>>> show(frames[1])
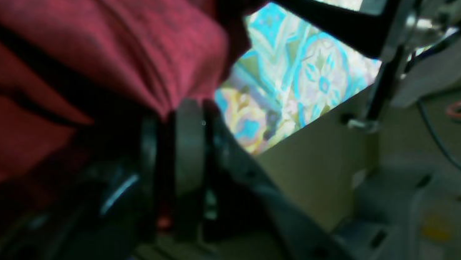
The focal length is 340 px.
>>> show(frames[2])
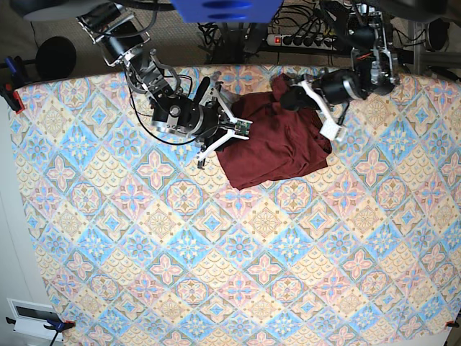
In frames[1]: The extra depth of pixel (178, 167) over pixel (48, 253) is 40 millimeters.
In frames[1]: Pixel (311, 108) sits 304 millimeters from the camera.
